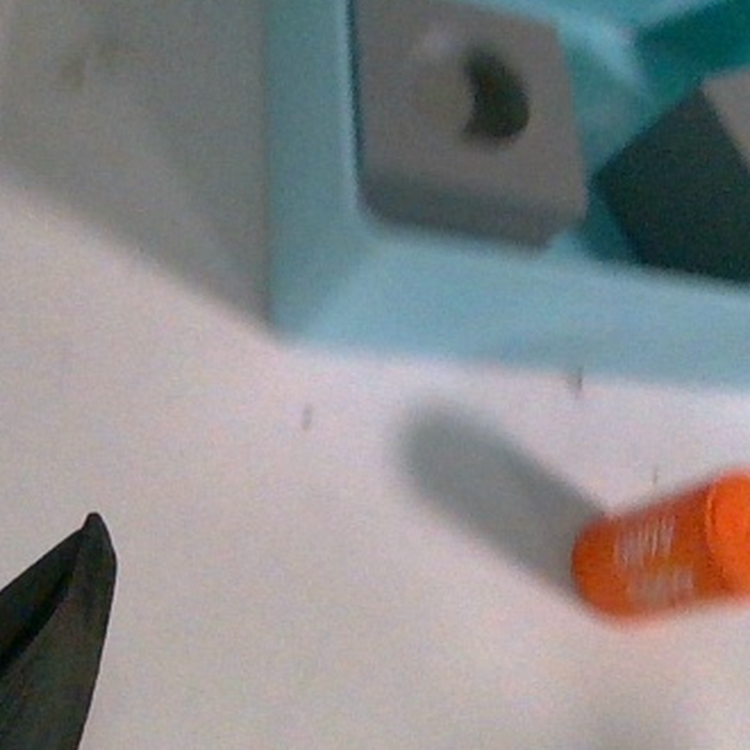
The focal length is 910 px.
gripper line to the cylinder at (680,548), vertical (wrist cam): Down: 15.4 cm
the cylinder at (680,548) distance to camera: 32.1 cm
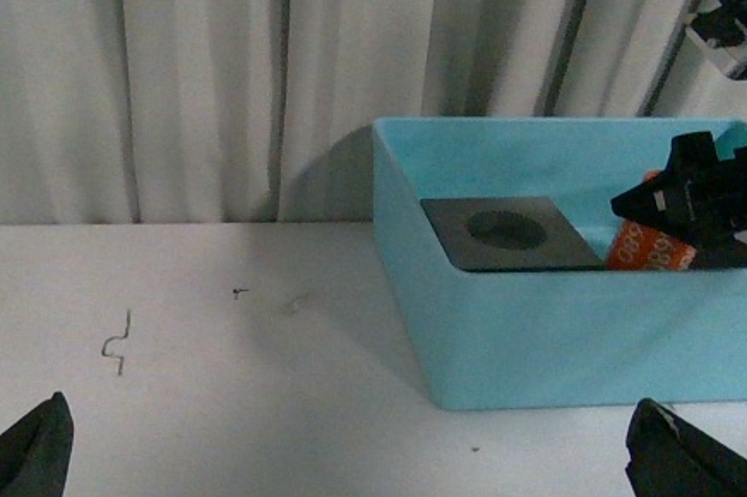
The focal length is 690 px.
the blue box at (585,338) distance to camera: 38.5 cm
